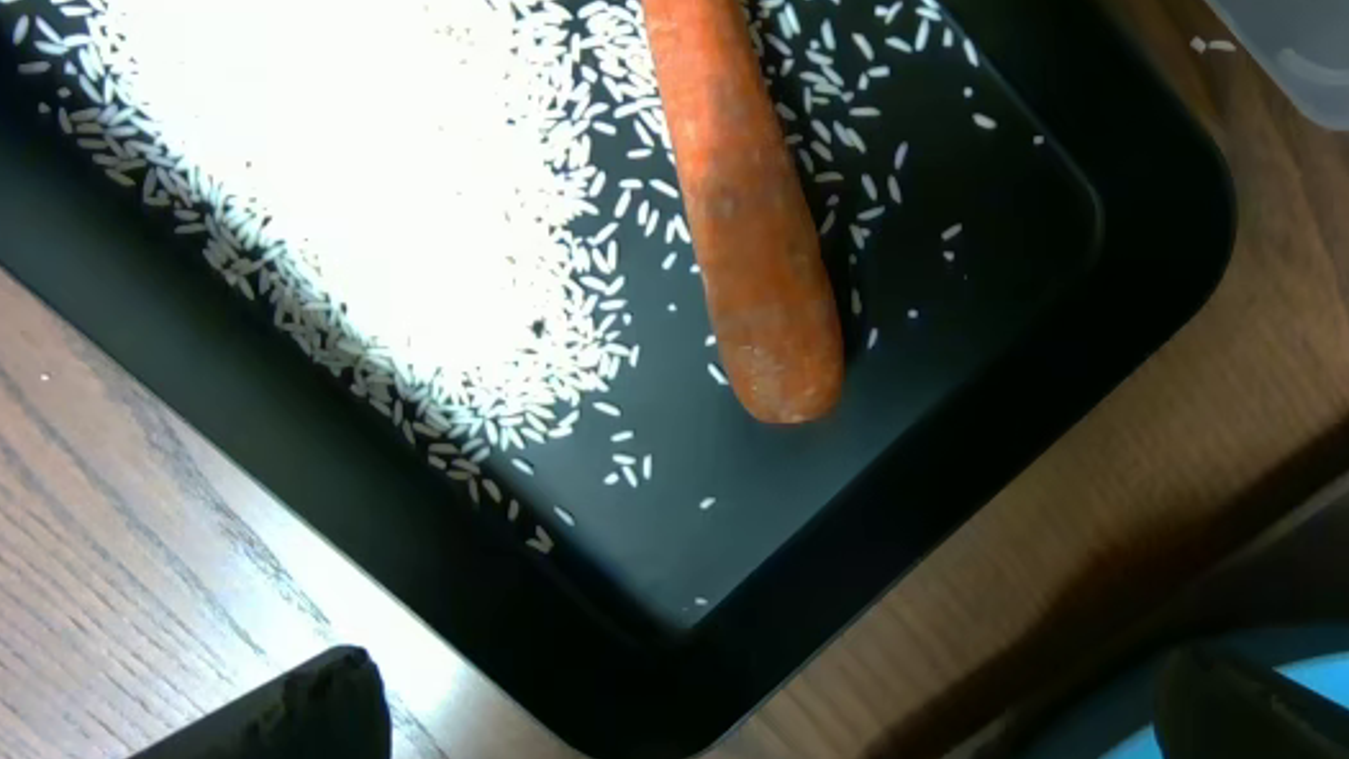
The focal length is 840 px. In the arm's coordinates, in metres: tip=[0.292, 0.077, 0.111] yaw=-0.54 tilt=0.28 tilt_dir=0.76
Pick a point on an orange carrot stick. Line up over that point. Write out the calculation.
Orange carrot stick: pixel (737, 188)
Spot straight below the gripper: (726, 439)
Error right in the picture ≈ 0.001 m
Error up in the picture ≈ 0.060 m
Picture right, in the arm's axes = (cos(yaw), sin(yaw)) = (cos(-0.54), sin(-0.54)) = (0.858, -0.514)
Picture up, in the arm's axes = (-sin(yaw), cos(yaw)) = (0.514, 0.858)
Move = error right × picture right + error up × picture up = 0.001 × (0.858, -0.514) + 0.060 × (0.514, 0.858) = (0.032, 0.051) m
Goal = tip + move = (0.292, 0.077) + (0.032, 0.051) = (0.324, 0.128) m
Distance to move = √(0.032² + 0.051²) = 0.060 m
Lined up to begin with (within 0.02 m)? 0.060 ≥ 0.02, so no
